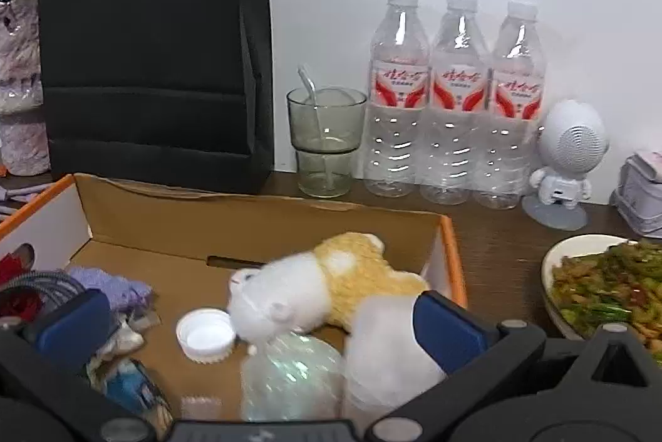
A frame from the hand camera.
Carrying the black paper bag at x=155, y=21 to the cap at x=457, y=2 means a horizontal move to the right in the frame.
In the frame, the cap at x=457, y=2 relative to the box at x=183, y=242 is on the right.
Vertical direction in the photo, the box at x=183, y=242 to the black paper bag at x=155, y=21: up.
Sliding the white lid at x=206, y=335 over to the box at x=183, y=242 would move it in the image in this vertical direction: up.
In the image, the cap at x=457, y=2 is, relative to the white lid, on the right.
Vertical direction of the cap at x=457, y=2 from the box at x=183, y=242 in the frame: up
